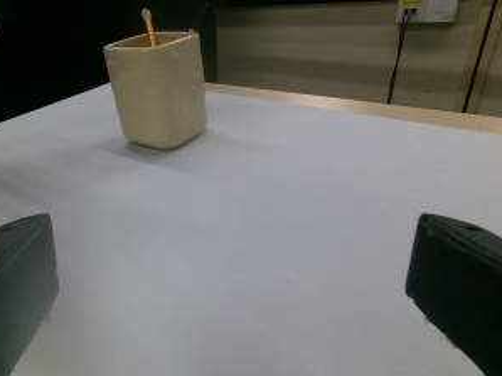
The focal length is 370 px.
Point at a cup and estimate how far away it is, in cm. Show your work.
Pixel: (155, 71)
Edges: (152, 48), (166, 148)
Apparent span = sqrt((166 - 152)^2 + (148 - 48)^2) = 101 px
Physical span ≈ 10.2 cm
Depth = focal length * physical span / apparent span = 370 * 10.2 / 101 = 37.4 cm
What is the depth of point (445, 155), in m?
0.326
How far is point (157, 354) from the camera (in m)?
0.193
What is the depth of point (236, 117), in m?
0.467
